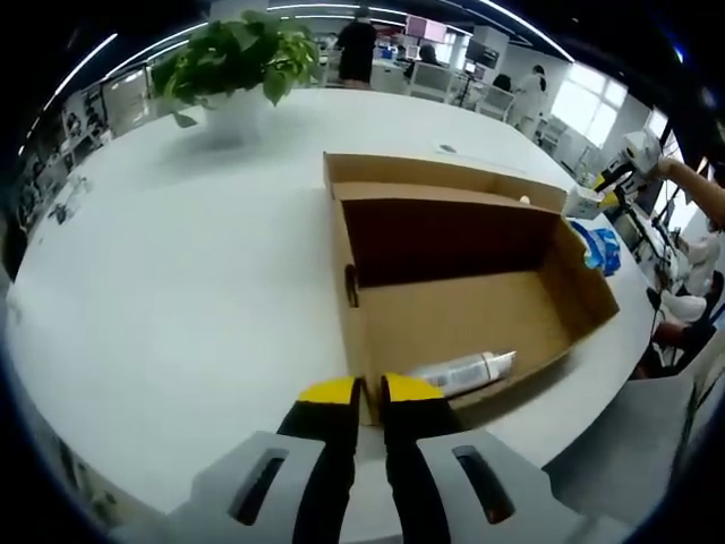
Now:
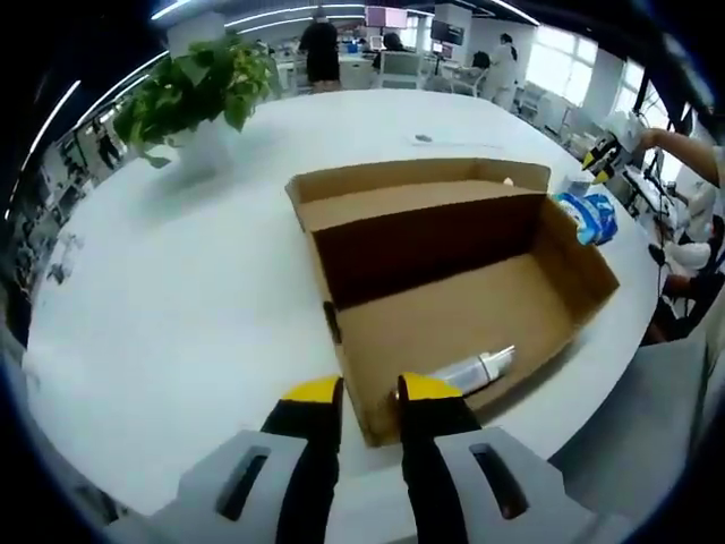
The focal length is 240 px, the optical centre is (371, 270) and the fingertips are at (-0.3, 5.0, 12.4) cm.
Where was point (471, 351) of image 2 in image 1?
[476, 349]
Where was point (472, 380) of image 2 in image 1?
[475, 377]
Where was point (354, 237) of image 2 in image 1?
[382, 215]
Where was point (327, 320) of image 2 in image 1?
[346, 286]
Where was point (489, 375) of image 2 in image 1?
[490, 375]
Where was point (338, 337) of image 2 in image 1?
[355, 303]
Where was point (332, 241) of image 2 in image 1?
[360, 214]
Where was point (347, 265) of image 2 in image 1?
[369, 244]
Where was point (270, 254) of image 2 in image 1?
[288, 227]
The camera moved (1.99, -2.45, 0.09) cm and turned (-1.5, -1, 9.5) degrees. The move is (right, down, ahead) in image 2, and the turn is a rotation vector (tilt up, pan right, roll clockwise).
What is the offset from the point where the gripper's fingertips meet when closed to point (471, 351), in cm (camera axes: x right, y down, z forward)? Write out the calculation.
Match in image 1: (476, 349)
Lens distortion: too large to triangulate
Depth ≈ 21.0 cm
Right of the camera ≈ 9.8 cm
Down from the camera ≈ 8.0 cm
From the fingertips = (right, down, depth) − fingertips = (9.8, 8.0, 21.0) − (-0.3, 5.0, 12.4) = (10.1, 3.0, 8.6) cm
Between the fingers? no
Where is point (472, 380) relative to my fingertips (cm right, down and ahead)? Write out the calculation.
Match in image 1: (475, 377)
Lens distortion: too large to triangulate
Depth ≈ 16.9 cm
Right of the camera ≈ 8.3 cm
Down from the camera ≈ 9.0 cm
From the fingertips = (right, down, depth) − fingertips = (8.3, 9.0, 16.9) − (-0.3, 5.0, 12.4) = (8.6, 4.0, 4.5) cm
Between the fingers? no
